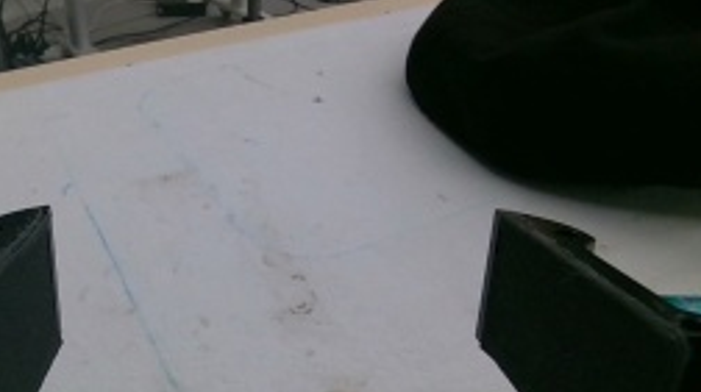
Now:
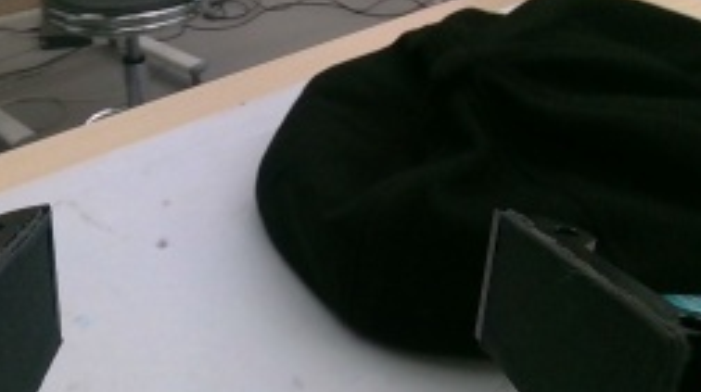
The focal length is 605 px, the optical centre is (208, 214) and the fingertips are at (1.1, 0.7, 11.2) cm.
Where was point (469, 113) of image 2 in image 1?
out of view
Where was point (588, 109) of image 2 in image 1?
out of view
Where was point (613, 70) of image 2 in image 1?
out of view
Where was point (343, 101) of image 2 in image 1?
out of view
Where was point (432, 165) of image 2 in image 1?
[588, 16]
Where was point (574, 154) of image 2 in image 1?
out of view
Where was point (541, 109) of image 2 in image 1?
out of view
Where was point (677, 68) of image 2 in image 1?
out of view
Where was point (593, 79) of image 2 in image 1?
out of view
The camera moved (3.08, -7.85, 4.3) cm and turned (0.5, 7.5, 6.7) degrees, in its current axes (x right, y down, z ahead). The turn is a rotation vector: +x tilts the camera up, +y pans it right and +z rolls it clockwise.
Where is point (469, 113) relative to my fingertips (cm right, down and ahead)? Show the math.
Match in image 1: out of view, so can't triangulate
Depth ≈ 23.4 cm
Right of the camera = (x - centre x) * depth / focal length = (469 - 208) * 23.4 / 605 = 10.1 cm
Down from the camera = (y - centre y) * depth / focal length = (113 - 214) * 23.4 / 605 = -3.9 cm
From the fingertips = (right, down, depth) - fingertips = (10.1, -3.9, 23.4) - (1.1, 0.7, 11.2) = (9.0, -4.6, 12.2) cm
Would closing now pinch that exact spot? no
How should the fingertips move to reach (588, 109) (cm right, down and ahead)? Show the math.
Match in image 1: out of view, so can't triangulate
Depth ≈ 22.2 cm
Right of the camera ≈ 14.1 cm
Down from the camera ≈ -3.9 cm
From the fingertips = (right, down, depth) - fingertips = (14.1, -3.9, 22.2) - (1.1, 0.7, 11.2) = (13.0, -4.6, 11.0) cm
Would closing now pinch that exact spot? no
